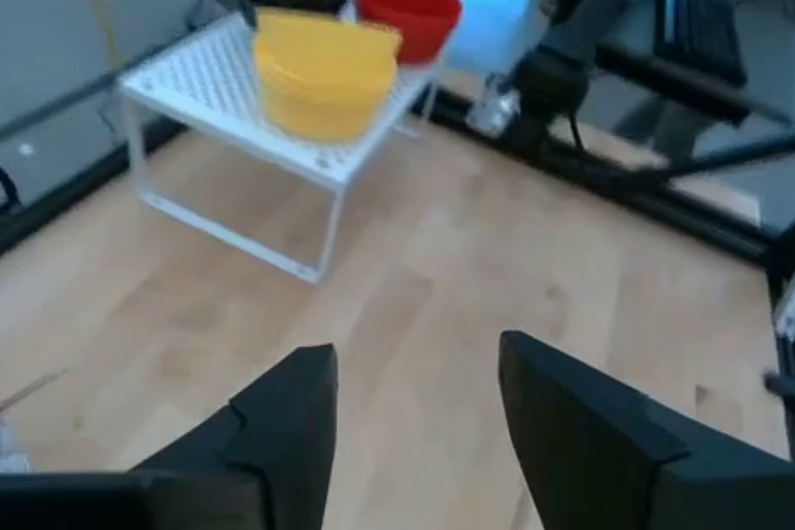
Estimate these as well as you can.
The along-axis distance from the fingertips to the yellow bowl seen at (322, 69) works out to 34 centimetres.
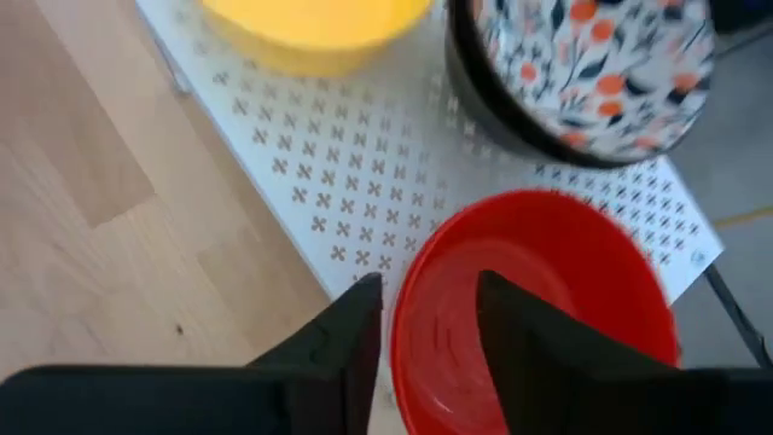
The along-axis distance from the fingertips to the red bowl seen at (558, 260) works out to 7 centimetres.
